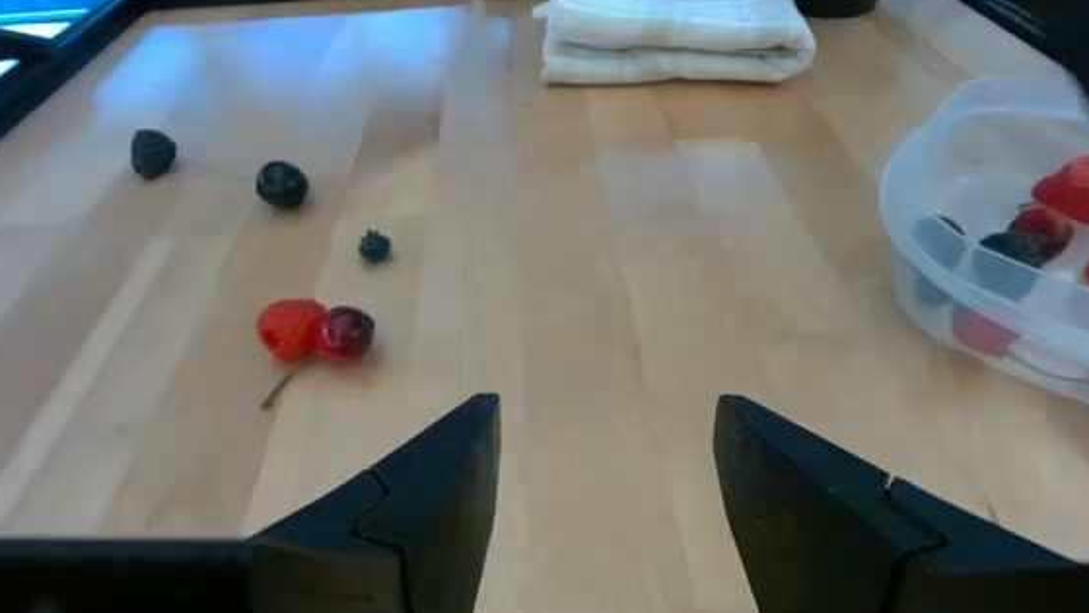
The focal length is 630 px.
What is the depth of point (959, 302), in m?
0.23
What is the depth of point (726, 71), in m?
0.40
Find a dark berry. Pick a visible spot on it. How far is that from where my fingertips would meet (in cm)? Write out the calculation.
Where the fingertips would meet: pixel (612, 423), depth ≈ 11.0 cm
Dark berry: pixel (282, 185), depth ≈ 32.0 cm
Forward = object depth - fingertip depth = 32.0 - 11.0 = 21.0 cm
Right of the fingertips ≈ -14.8 cm
Down from the fingertips ≈ -8.4 cm
Distance = √(forward² + right² + down²) = √(21.0² + (-14.8)² + (-8.4)²) = 27.0 cm
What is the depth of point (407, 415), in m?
0.23
